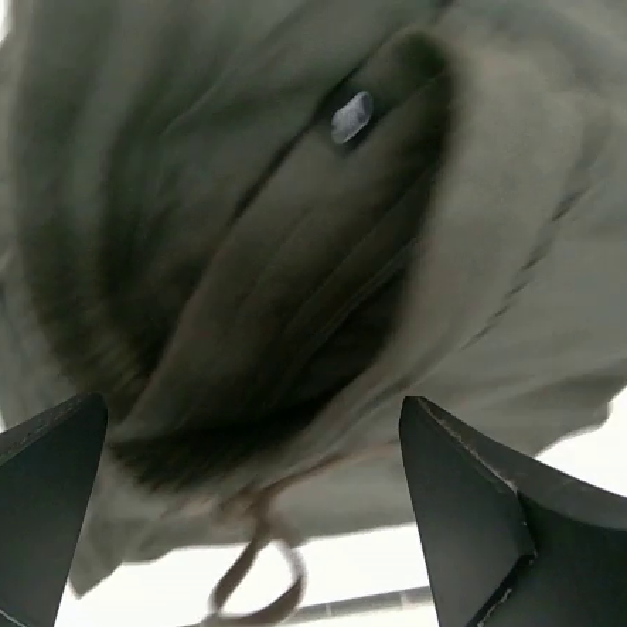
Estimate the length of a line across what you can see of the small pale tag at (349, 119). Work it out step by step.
Actual span ≈ 1.5 cm
Endpoints: (331, 136), (373, 100)
Apparent span = sqrt((373 - 331)^2 + (136 - 100)^2) = 55 px
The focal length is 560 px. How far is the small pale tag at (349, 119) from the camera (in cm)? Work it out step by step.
Depth = focal length * actual span / apparent span = 560 * 1.5 / 55 = 15.3 cm
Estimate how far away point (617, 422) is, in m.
0.321
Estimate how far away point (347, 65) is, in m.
0.158
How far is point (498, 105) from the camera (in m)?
0.133
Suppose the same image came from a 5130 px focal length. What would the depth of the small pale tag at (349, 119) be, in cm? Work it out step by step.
Depth = focal length * actual span / apparent span = 5130 * 1.5 / 55 = 139.9 cm
